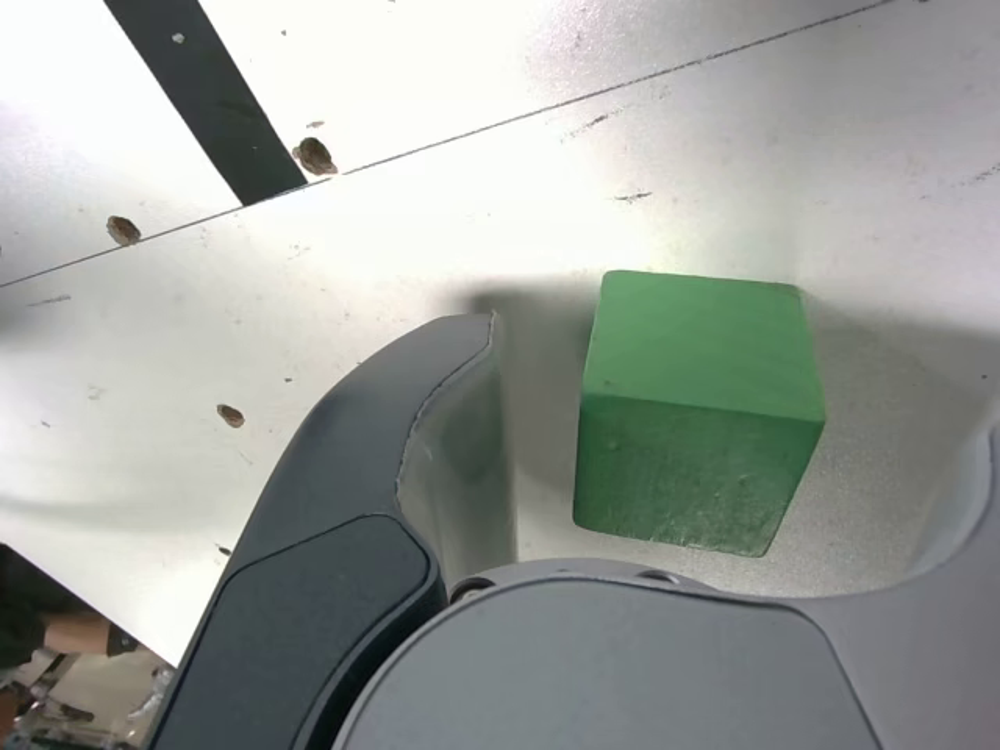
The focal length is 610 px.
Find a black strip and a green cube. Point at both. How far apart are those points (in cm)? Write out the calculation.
Black strip: pixel (196, 71), depth ≈ 12.4 cm
Green cube: pixel (703, 414), depth ≈ 10.1 cm
Offset in the image plane ≈ 11.8 cm
Depth offset = 12.4 - 10.1 = 2.3 cm
Total distance = sqrt(offset in the image plane^2 + depth offset^2) = sqrt(11.8^2 + 2.3^2) = 12.0 cm
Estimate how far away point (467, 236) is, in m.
0.135
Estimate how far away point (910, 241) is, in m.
0.114
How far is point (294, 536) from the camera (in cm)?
7.5
